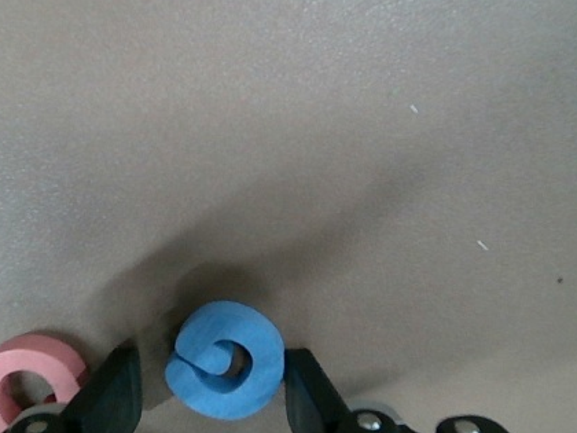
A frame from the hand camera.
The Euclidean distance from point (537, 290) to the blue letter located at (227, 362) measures three inches.
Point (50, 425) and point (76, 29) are four inches apart.
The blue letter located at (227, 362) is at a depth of six inches.
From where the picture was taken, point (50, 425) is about four inches away.
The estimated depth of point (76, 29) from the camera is five inches.
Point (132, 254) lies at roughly six inches from the camera.
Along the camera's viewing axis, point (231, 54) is five inches out.
